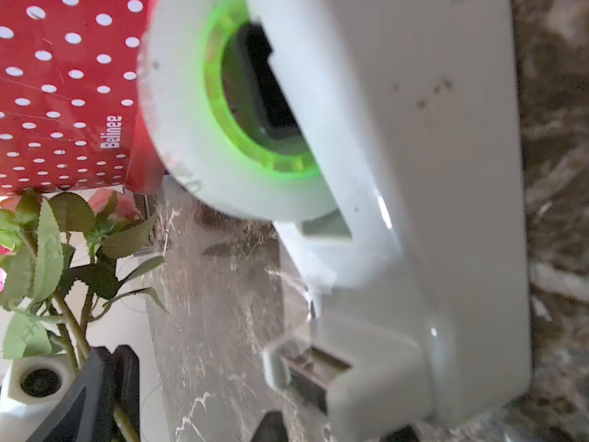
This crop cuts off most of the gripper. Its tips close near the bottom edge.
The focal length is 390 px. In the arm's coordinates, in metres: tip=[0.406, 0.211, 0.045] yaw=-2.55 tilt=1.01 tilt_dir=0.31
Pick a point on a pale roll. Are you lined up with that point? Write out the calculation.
Pale roll: at (196, 115)
Where the gripper would land if it went straight down: (430, 382)
Error right in the image ≈ -0.007 m
Error up in the image ≈ 0.070 m
Image right, in the arm's axes = (cos(yaw), sin(yaw)) = (cos(-2.55), sin(-2.55)) = (-0.830, -0.558)
Image up, in the arm's axes = (-sin(yaw), cos(yaw)) = (0.558, -0.830)
Move = error right × image right + error up × image up = -0.007 × (-0.830, -0.558) + 0.070 × (0.558, -0.830) = (0.045, -0.054) m
New position = tip + move = (0.406, 0.211) + (0.045, -0.054) = (0.451, 0.157) m
Distance to move = √(0.045² + (-0.054)²) = 0.070 m
Lined up (within 0.02 m)? 0.070 ≥ 0.02, so no
